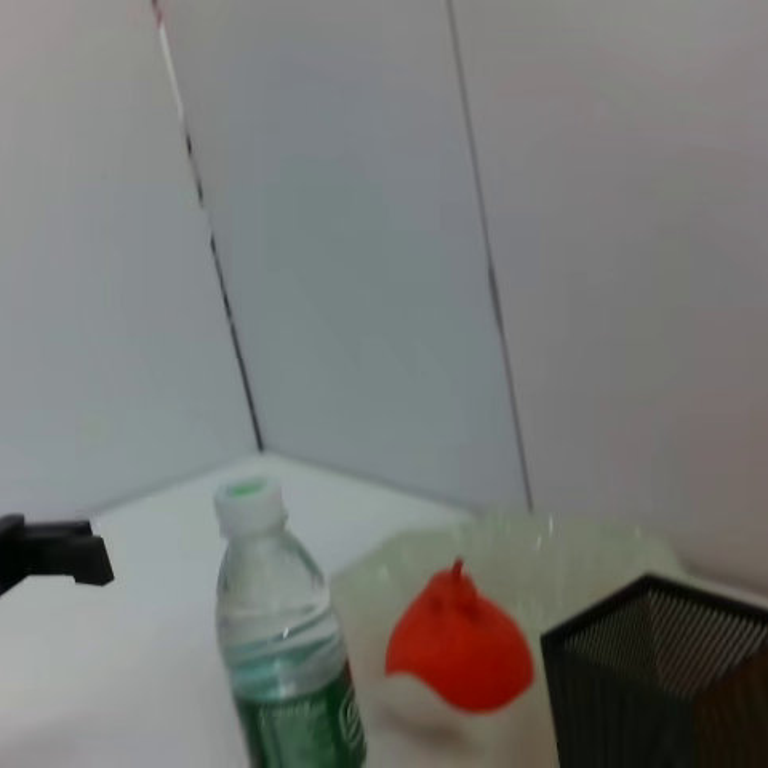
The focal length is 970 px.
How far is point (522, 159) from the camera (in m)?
0.65
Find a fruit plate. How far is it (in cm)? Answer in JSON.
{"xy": [568, 552], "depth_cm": 62.1}
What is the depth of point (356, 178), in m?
0.80
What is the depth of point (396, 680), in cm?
48.4
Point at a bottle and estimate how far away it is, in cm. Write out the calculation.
Pixel: (280, 656)
Edges: (217, 642), (336, 615)
Span in the image = √((336 − 217)² + (642 − 615)²) = 122 px
True span ≈ 5.8 cm
Distance = focal length × true span / span in the image = 970 × 5.8 / 122 = 46.1 cm
